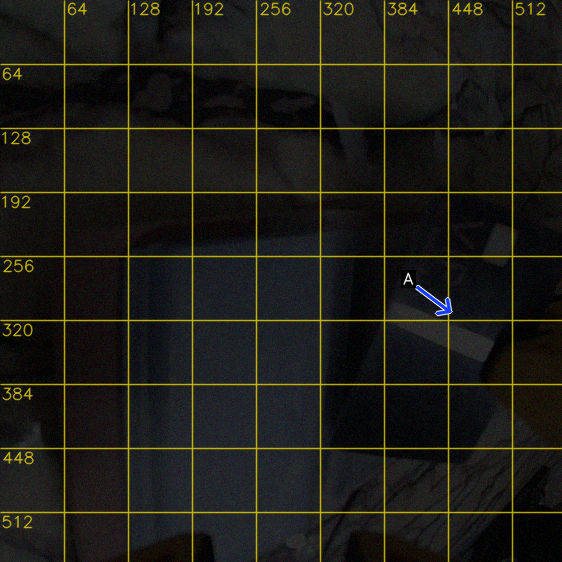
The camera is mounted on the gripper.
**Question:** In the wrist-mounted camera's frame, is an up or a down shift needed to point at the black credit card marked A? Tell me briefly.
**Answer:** Up from the camera's view.

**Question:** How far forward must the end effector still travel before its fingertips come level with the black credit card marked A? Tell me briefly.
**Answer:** Roughly 6.3 centimeters ahead of the tips.

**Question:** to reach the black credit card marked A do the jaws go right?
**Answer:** Yes

